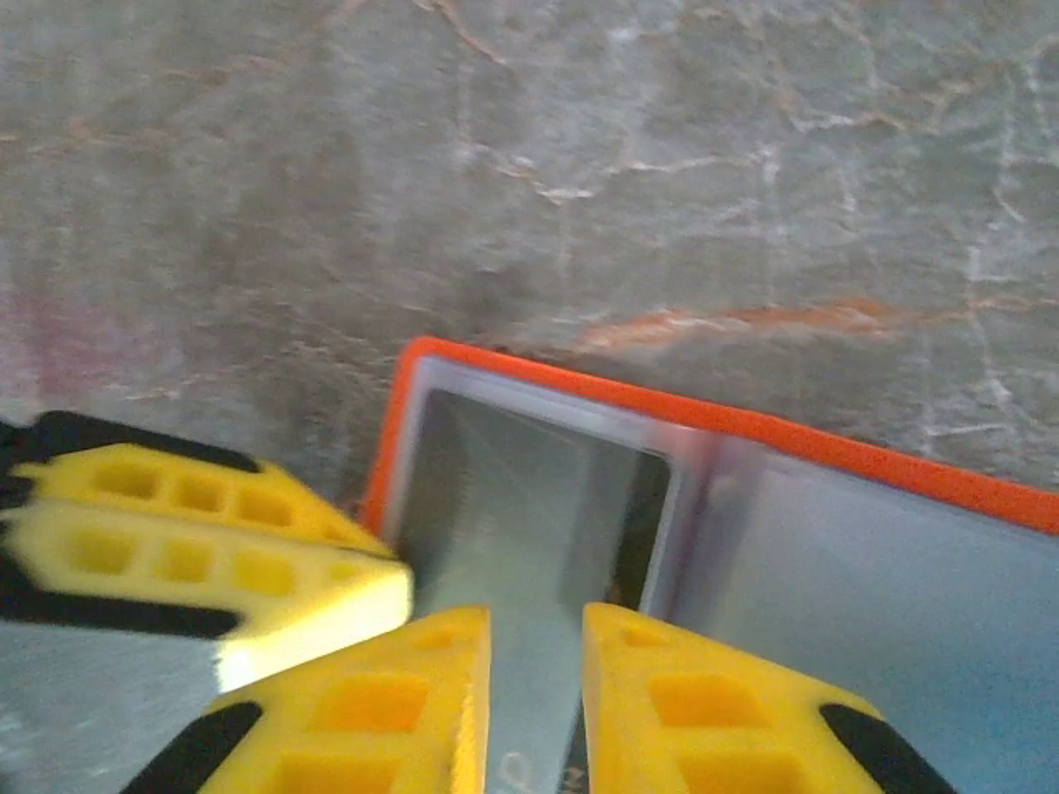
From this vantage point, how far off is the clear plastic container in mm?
118
